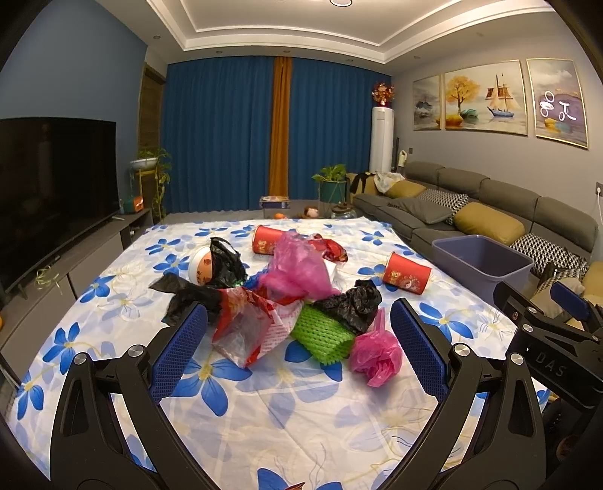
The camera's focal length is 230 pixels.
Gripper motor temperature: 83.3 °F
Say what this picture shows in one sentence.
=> A gripper is in front of a heap of colourful crumpled bags and wrappers on a floral cloth in a living room.
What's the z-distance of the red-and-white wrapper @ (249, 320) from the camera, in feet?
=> 0.8
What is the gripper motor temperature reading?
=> The gripper motor temperature is 83.3 °F.
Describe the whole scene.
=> A living room has blue curtains, a large television on the left and a grey sofa with cushions on the right. In the middle, a surface covered with a blue-flowered white cloth holds a pile of crumpled plastic bags and wrappers along with red containers. Black gripper arms with blue pads reach in from the bottom of the view.
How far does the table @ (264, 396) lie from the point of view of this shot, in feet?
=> 0.6
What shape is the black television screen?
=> Rectangular
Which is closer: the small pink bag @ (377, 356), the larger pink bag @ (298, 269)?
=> small pink bag
